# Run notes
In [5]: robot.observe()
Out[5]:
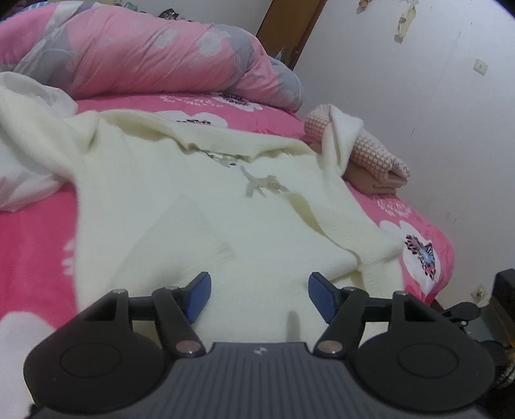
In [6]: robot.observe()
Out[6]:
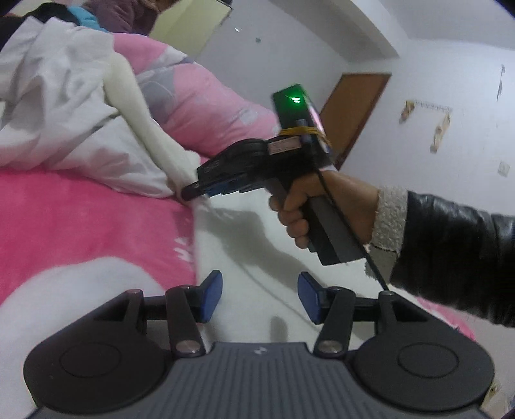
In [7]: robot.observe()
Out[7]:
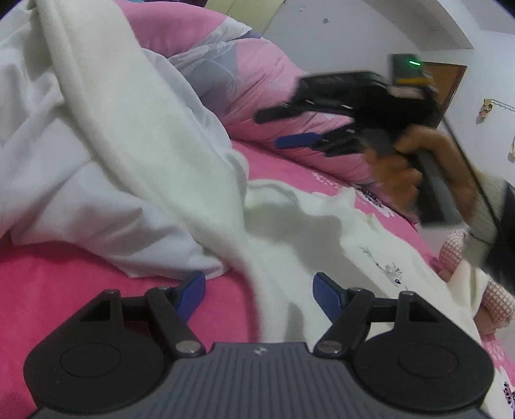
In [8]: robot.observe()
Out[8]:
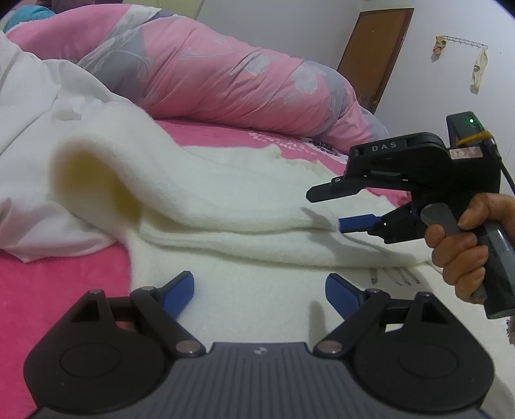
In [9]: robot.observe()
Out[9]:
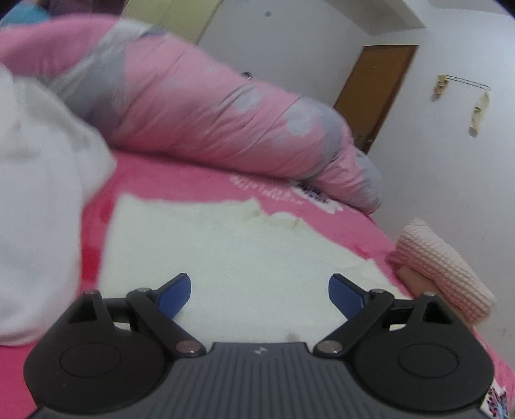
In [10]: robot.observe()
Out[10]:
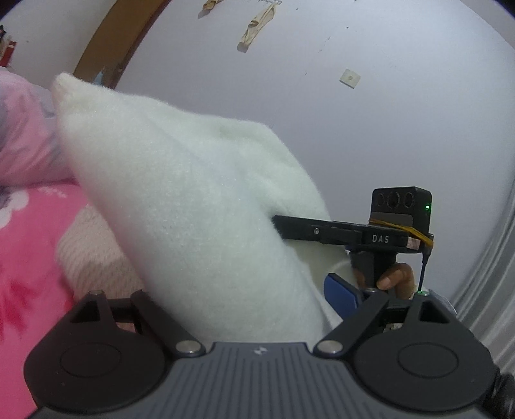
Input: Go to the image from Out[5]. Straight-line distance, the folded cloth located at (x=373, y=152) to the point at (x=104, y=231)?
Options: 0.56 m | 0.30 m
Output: 0.56 m
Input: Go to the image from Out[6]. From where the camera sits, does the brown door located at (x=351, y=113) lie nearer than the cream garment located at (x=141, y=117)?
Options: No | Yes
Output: No
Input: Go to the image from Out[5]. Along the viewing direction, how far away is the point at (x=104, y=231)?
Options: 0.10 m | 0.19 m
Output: 0.19 m
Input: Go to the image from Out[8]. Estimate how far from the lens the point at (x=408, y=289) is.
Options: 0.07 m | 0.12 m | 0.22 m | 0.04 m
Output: 0.22 m
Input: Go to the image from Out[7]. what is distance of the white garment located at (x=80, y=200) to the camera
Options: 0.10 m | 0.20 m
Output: 0.10 m
